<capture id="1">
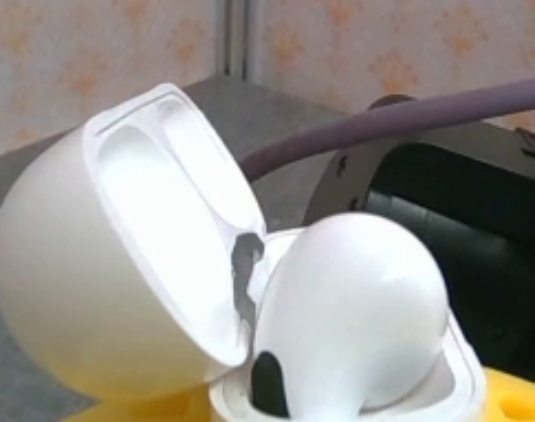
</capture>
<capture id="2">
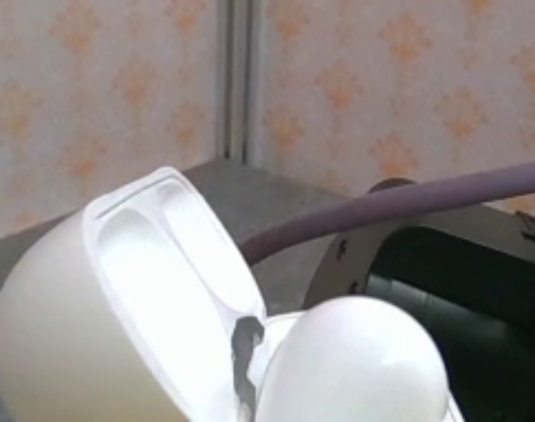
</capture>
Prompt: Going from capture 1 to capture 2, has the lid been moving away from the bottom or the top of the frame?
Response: the top

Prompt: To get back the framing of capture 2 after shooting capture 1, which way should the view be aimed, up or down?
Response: up

